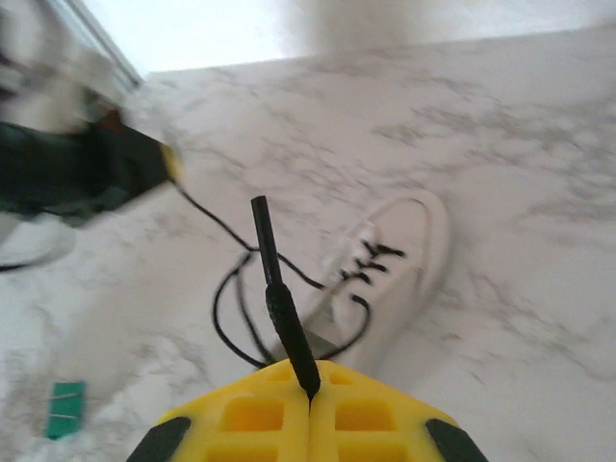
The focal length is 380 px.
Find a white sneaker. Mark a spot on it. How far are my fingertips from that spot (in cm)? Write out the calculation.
Where the fingertips would meet: at (310, 380), depth ~ 9.3 cm
White sneaker: at (388, 262), depth ~ 28.2 cm
Forward = object depth - fingertip depth = 28.2 - 9.3 = 18.9 cm
Right of the fingertips ~ 5.9 cm
Down from the fingertips ~ -1.5 cm
Straight-line distance = sqrt(forward**2 + right**2 + down**2) = sqrt(18.9**2 + 5.9**2 + (-1.5)**2) = 19.9 cm
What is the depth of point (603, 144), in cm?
33.7
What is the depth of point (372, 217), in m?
0.323
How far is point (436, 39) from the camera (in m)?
0.503
